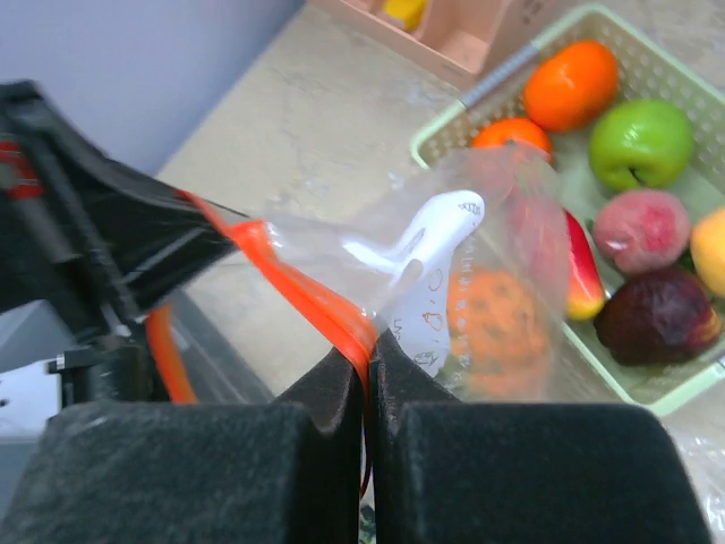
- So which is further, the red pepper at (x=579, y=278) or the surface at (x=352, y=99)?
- the surface at (x=352, y=99)
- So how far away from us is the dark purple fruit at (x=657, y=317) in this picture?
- about 13 inches
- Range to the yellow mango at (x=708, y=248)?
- about 13 inches
